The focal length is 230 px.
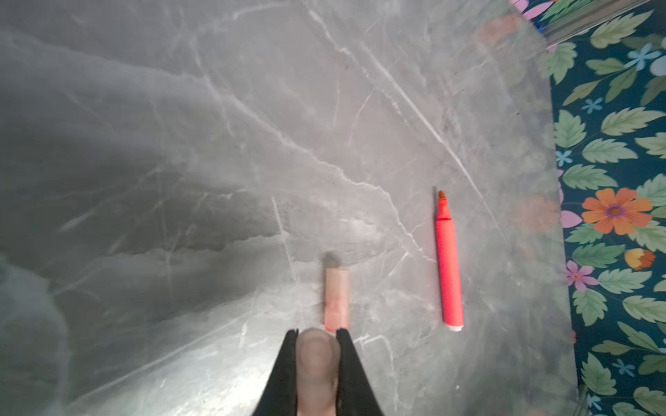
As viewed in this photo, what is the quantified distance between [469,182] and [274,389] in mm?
292

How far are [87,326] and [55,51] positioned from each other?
0.335 feet

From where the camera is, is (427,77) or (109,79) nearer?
(109,79)

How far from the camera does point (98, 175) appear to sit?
0.096 meters

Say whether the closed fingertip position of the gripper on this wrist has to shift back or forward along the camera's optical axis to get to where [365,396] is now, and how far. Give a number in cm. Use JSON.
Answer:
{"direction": "back", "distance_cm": 3.2}

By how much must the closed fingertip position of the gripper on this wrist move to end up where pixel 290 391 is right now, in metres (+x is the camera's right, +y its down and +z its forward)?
(-0.007, -0.007, -0.033)

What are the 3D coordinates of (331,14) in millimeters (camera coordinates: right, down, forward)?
(8, -134, 169)

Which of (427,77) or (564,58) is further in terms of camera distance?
(564,58)

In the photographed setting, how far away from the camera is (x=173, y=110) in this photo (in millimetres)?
112

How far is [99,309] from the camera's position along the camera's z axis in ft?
0.308

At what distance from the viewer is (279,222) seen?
0.138 m

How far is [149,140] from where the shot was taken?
0.106 metres

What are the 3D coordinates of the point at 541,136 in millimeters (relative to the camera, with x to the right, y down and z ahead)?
(418, -132, 437)

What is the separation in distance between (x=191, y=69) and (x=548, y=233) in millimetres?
593

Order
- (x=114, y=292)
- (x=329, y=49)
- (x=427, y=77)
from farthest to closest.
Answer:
(x=427, y=77), (x=329, y=49), (x=114, y=292)

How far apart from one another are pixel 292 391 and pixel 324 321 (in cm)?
8.9

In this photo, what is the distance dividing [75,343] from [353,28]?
9.27 inches

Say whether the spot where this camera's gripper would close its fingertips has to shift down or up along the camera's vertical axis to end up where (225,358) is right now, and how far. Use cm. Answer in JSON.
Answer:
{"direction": "down", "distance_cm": 2.0}

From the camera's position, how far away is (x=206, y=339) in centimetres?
11.4

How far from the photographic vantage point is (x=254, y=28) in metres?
0.136

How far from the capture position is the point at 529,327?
0.354 metres

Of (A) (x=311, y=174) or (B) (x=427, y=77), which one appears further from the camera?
(B) (x=427, y=77)

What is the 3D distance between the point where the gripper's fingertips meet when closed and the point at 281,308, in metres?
0.047

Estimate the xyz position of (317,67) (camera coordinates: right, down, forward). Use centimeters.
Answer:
(-0.1, -9.3, 16.0)

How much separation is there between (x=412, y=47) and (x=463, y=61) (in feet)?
0.345

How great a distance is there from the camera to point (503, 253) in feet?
1.031

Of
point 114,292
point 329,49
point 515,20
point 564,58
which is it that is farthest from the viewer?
point 564,58
